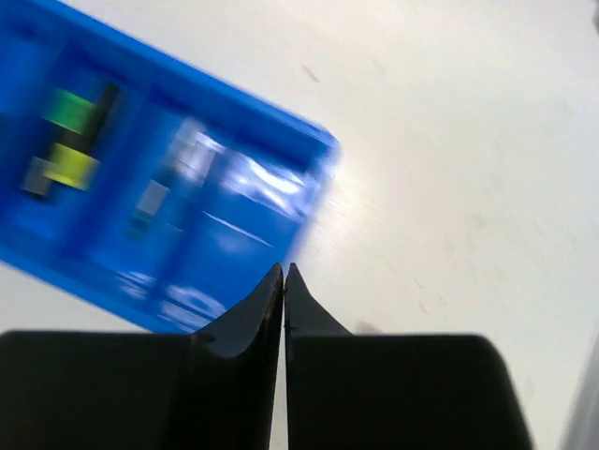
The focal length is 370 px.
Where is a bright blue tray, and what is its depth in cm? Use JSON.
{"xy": [173, 280], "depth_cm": 35.9}
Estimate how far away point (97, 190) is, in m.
0.36
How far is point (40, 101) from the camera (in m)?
0.31
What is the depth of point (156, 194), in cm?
36.3
